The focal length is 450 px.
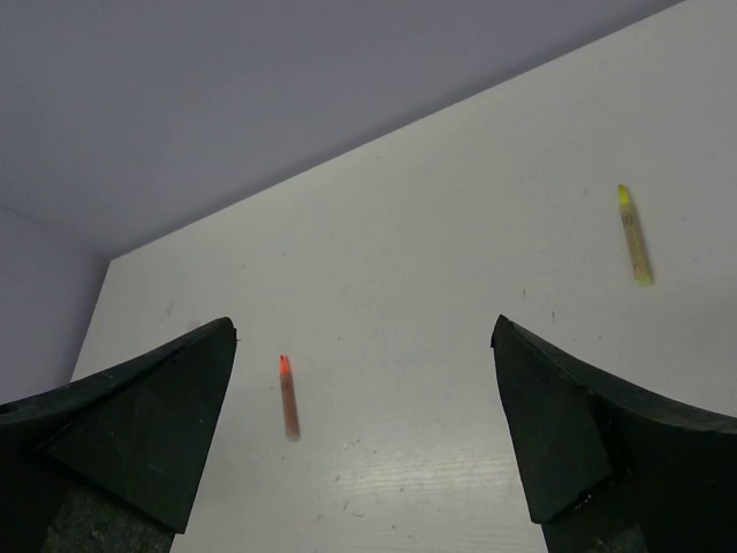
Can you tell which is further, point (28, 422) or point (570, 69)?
point (570, 69)

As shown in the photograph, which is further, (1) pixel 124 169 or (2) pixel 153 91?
(1) pixel 124 169

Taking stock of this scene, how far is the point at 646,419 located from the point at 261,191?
2.416 feet

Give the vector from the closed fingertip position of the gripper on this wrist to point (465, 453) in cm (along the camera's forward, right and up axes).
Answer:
(24.8, 8.3, -13.9)

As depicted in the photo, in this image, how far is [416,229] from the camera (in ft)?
1.772

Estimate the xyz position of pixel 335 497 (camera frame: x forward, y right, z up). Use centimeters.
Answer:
(44.3, -4.1, -21.9)

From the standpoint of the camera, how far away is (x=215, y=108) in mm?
624

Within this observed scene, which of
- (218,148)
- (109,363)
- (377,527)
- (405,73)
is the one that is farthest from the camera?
(109,363)

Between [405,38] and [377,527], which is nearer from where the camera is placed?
[377,527]

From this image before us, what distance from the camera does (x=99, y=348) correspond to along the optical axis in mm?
806

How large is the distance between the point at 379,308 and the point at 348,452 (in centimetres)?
15.7

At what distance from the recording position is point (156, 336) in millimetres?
727

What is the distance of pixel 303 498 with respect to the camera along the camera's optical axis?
461 mm

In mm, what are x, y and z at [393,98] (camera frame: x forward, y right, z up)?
(609, 21, 237)

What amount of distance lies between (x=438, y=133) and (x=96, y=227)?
2.237 ft

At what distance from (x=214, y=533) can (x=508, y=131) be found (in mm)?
568

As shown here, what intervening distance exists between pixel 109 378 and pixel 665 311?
1.299ft

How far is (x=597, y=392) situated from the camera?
87 mm

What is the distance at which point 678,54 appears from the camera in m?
0.460

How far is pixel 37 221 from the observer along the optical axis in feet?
2.784

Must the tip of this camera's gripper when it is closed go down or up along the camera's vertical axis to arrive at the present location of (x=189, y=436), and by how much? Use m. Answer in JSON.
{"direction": "down", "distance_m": 0.023}

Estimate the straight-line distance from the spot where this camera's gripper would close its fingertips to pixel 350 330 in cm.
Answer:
38.0

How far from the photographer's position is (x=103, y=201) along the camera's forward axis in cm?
79.2

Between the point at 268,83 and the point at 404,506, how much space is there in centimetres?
52.1

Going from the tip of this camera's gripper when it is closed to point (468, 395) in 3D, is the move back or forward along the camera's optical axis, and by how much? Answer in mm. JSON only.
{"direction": "forward", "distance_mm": 269}

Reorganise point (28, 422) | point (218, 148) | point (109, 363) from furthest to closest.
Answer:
point (109, 363) → point (218, 148) → point (28, 422)

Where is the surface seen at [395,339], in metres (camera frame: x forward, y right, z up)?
(0.487, 0.019, -0.070)
